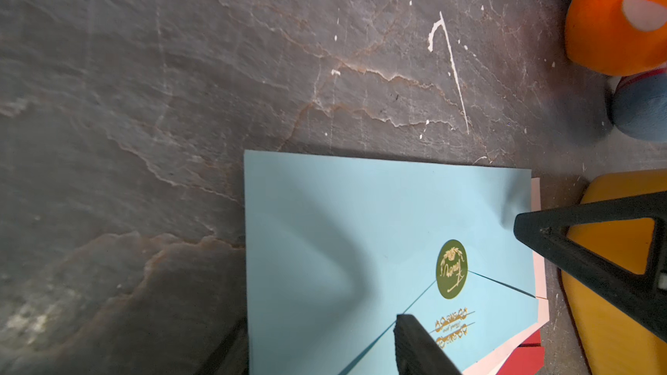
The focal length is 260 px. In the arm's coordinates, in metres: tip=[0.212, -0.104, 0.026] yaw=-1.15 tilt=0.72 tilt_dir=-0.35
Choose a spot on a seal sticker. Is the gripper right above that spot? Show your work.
Seal sticker: at (452, 269)
Where the gripper would land: (310, 320)
Error right in the image ~ 0.091 m
Error up in the image ~ 0.007 m
Image right, in the arm's axes = (cos(yaw), sin(yaw)) = (cos(-1.15), sin(-1.15)) = (0.408, -0.913)
Image up, in the arm's axes = (-sin(yaw), cos(yaw)) = (0.913, 0.408)
Move = error right * image right + error up * image up = 0.091 * (0.408, -0.913) + 0.007 * (0.913, 0.408) = (0.044, -0.080) m
Goal = tip + move = (0.212, -0.104) + (0.044, -0.080) = (0.256, -0.184) m
Length of the move = sqrt(0.044**2 + (-0.080)**2) = 0.091 m
Lined up (within 0.02 m)? 0.091 >= 0.02, so no
